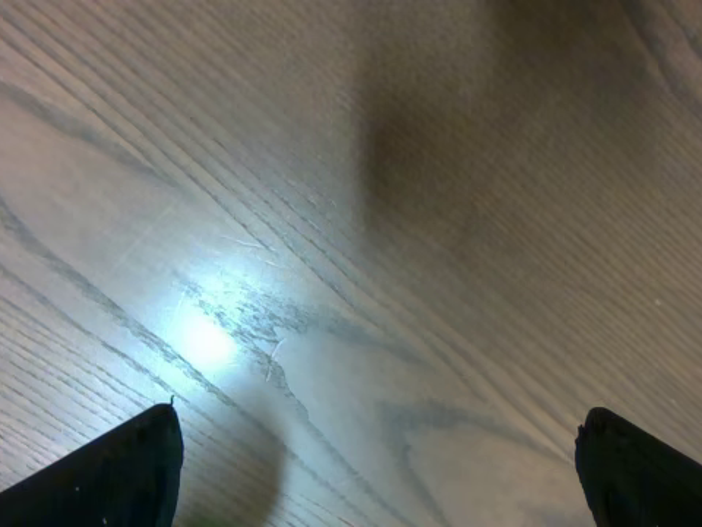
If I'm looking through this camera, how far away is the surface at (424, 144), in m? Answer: 0.224 m
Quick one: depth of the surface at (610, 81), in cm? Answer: 21.9 cm
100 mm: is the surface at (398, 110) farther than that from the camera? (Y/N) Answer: Y
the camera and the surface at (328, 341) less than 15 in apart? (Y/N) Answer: Y
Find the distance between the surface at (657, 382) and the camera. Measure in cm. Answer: 24.7 cm
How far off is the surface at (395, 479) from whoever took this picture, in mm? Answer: 256 mm
